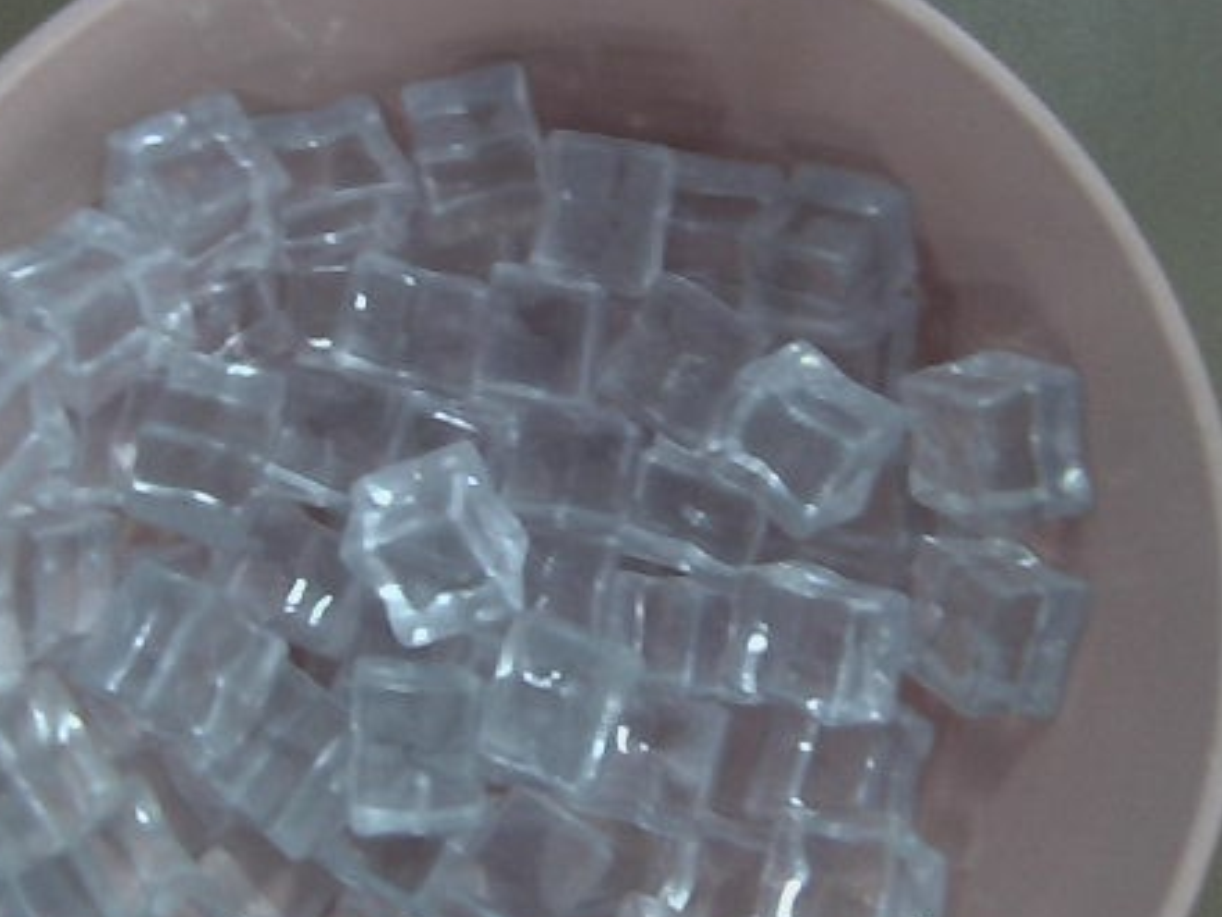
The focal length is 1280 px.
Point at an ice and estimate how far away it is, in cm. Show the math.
Location: (998, 619)
Endpoints: (1001, 541), (1001, 713)
Size in the image = 713 - 541 = 172 px
Physical size ≈ 2.7 cm
Depth = focal length * physical size / size in the image = 1280 * 2.7 / 172 = 20.1 cm
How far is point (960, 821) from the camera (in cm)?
21.7
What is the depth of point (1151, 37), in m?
0.279
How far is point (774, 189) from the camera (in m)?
0.221
